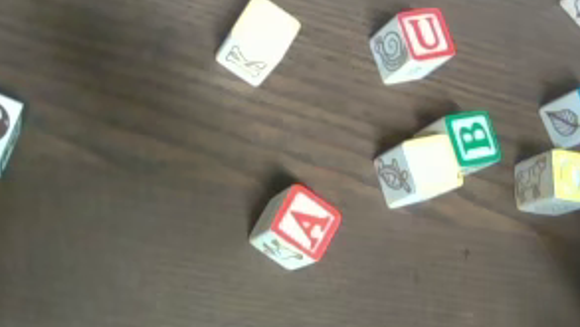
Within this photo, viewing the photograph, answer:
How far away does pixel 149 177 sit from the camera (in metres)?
0.33

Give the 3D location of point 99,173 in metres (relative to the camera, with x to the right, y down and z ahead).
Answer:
(-0.097, 0.004, 0.319)

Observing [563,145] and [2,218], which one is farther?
[563,145]

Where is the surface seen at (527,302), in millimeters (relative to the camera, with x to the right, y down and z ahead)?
(137, 83, 405)

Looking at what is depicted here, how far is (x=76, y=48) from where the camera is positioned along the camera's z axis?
1.099ft

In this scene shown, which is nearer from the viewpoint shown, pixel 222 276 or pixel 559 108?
pixel 222 276

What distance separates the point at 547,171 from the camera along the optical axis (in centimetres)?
40.4

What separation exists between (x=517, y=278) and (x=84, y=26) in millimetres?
289

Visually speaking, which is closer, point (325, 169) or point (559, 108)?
point (325, 169)

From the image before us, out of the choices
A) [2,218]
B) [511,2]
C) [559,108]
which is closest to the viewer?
[2,218]

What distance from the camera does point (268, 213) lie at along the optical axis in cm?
33.7

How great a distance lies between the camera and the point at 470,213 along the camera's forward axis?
0.41m

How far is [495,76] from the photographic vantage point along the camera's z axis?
448 millimetres

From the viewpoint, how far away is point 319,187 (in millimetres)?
370

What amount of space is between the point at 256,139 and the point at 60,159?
0.356 ft

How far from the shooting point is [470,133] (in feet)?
1.26

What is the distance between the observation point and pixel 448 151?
37.3 centimetres

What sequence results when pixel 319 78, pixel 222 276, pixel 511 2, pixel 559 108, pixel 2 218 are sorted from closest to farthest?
pixel 2 218 < pixel 222 276 < pixel 319 78 < pixel 559 108 < pixel 511 2

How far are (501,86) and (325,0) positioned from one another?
12.7 centimetres

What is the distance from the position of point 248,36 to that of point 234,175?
0.238ft

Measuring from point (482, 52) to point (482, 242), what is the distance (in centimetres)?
12.5

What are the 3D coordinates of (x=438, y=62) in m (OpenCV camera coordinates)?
(0.080, -0.055, 0.394)

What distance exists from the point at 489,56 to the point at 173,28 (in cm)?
20.9
